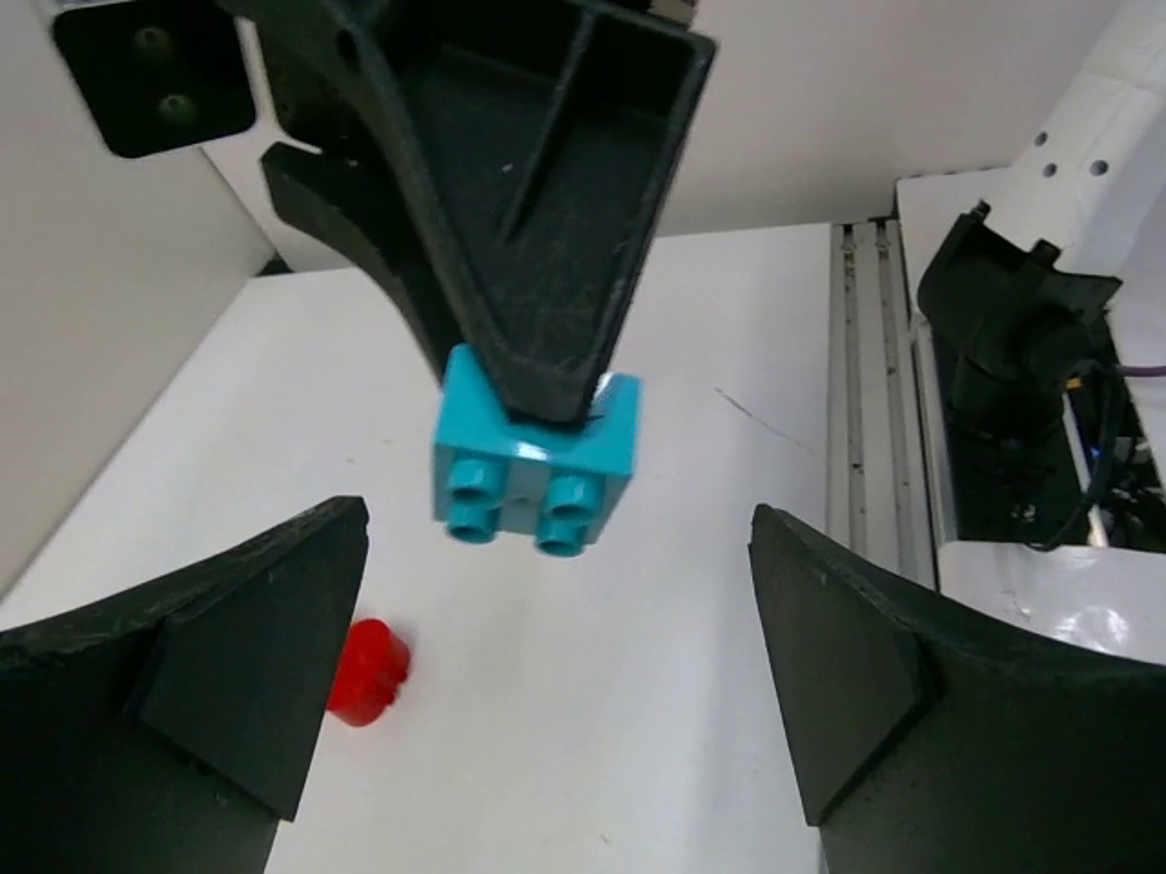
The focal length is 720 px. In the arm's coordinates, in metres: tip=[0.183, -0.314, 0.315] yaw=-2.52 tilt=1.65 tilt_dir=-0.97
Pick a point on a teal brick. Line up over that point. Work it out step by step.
Teal brick: pixel (532, 470)
Where the gripper would land: (554, 523)
Gap right in the image ≈ 0.008 m, after correcting for the viewing angle (in raw pixels, the point is left of the landing spot)
Gap up in the image ≈ -0.016 m, after correcting for the viewing angle (in raw pixels, the point is above the landing spot)
Image right, in the arm's axes = (cos(yaw), sin(yaw)) = (cos(-2.52), sin(-2.52)) = (-0.813, -0.582)
Image up, in the arm's axes = (-sin(yaw), cos(yaw)) = (0.582, -0.813)
Move = gap right * image right + gap up * image up = 0.008 * (-0.813, -0.582) + (-0.016) * (0.582, -0.813) = (-0.016, 0.008) m
New position = tip + move = (0.183, -0.314) + (-0.016, 0.008) = (0.167, -0.306) m
Distance to move = sqrt((-0.016)^2 + 0.008^2) = 0.018 m
Lined up before the move (within 0.02 m)? 0.018 < 0.02, so yes
